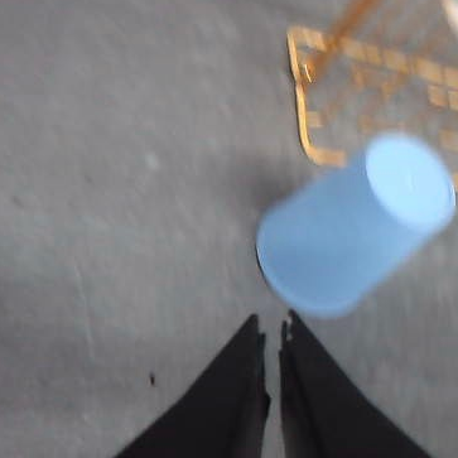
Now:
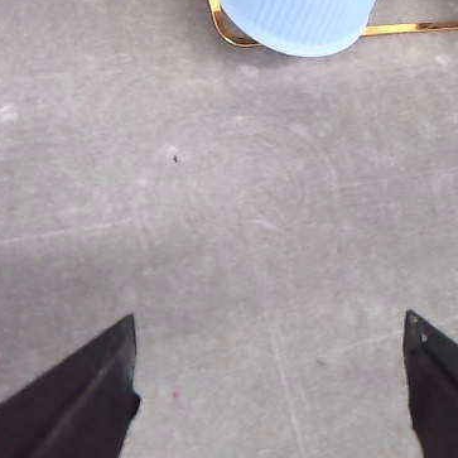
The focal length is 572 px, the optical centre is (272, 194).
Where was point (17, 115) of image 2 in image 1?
[157, 164]
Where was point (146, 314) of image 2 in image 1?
[218, 327]
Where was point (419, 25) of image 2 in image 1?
hidden
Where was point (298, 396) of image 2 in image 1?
hidden
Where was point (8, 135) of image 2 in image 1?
[149, 176]
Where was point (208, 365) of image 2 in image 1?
hidden
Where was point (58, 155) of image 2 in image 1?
[179, 199]
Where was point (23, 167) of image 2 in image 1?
[155, 199]
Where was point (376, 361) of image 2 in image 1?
hidden
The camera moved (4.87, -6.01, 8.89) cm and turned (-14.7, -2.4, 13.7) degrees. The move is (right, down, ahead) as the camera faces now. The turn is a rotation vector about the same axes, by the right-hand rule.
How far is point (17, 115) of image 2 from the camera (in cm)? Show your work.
Same point in image 1: (157, 164)
Lens distortion: small
Corrected for the turn = (157, 164) rotated by (14.7, 2.4, -13.7) degrees = (156, 41)
Parallax in x = 156 - 17 = 139 px
Pixels from centre = 156 - 272 = -116 px
Depth = (focal length · move right - pixels from centre · move ahead) / parallax = (572 · 4.87 - (-116) · 8.89) / 139 = (2785.64 - (-1031.24)) / 139 = 3816.88 / 139 = 27.5 cm
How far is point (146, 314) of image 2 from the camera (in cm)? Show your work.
Same point in image 1: (218, 327)
Lens distortion: small
Corrected for the turn = (218, 327) rotated by (14.7, 2.4, -13.7) degrees = (258, 185)
Parallax in y = 185 - 314 = -129 px
Pixels from centre = 185 - 194 = -9 px
Depth = (focal length · move down - pixels from centre · move ahead) / parallax = (572 · (-6.01) - (-9) · 8.89) / (-129) = (-3437.72 - (-80.01)) / (-129) = -3357.71 / (-129) = 26.0 cm
